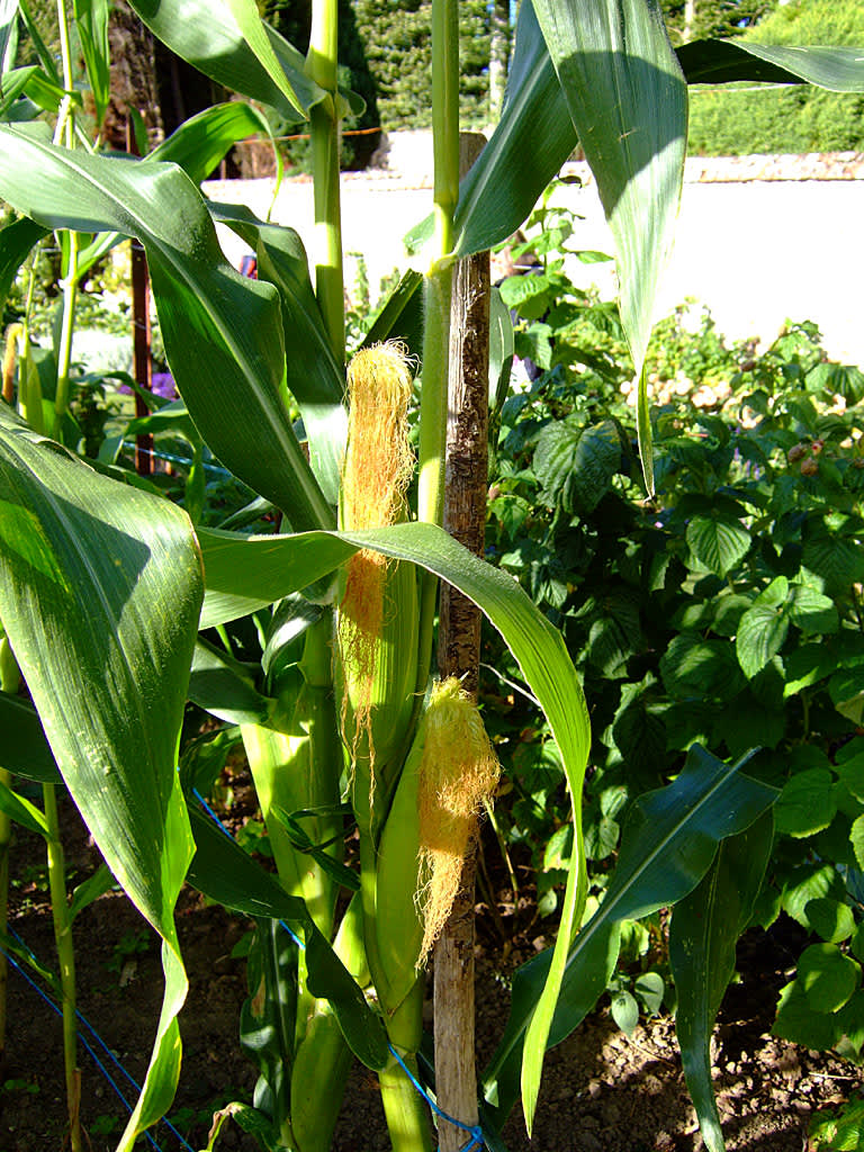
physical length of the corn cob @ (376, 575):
29.2 centimeters
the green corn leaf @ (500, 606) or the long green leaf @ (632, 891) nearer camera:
The green corn leaf
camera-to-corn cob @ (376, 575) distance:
83.8 centimeters
